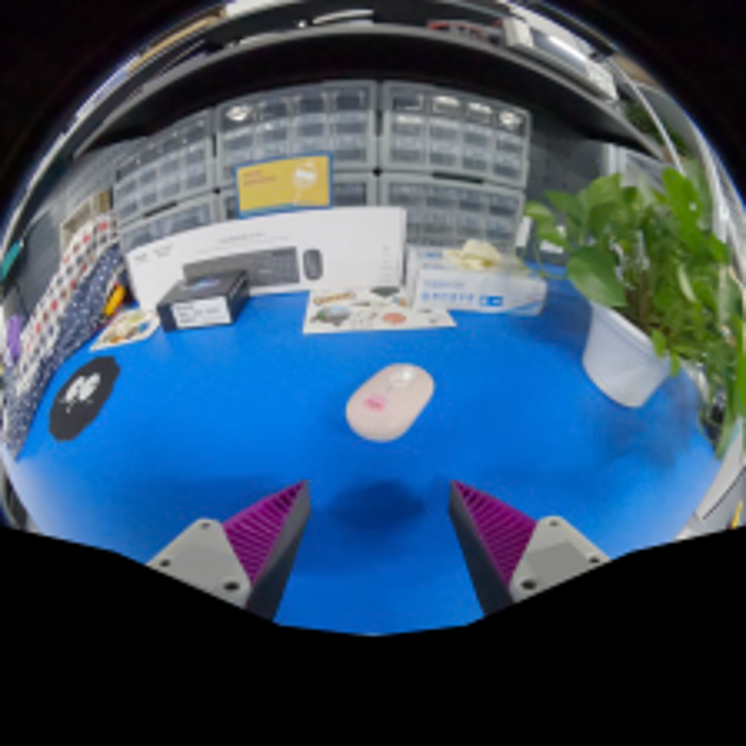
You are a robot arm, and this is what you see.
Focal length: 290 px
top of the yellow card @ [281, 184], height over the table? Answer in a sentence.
Its top is 22.4cm up.
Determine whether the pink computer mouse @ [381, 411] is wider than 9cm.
No.
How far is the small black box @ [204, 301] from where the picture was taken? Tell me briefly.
Somewhere near 37.4cm.
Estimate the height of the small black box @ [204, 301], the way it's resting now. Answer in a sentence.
It's 5.4cm tall.
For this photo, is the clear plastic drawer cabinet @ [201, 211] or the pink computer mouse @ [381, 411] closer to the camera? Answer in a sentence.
The pink computer mouse sits closer.
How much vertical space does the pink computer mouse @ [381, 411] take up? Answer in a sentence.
Its top is 3.3cm up.
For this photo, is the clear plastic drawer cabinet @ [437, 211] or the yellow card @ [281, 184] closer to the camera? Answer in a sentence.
It's the yellow card.
